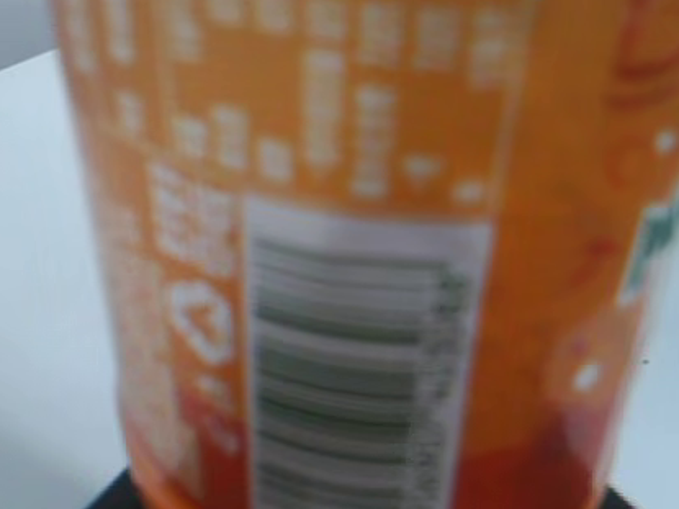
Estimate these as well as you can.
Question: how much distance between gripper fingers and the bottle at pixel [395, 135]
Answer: 0.084 metres

